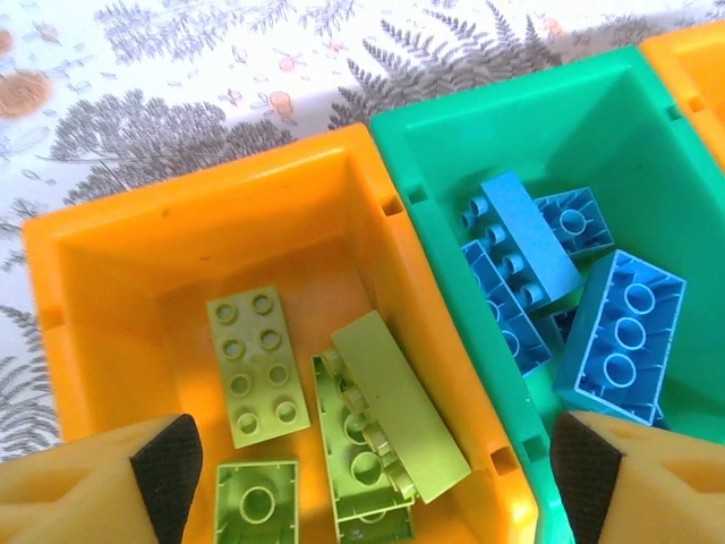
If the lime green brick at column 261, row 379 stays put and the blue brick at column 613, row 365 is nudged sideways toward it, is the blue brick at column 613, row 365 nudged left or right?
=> left
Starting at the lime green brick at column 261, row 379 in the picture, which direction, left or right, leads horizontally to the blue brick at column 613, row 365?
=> right
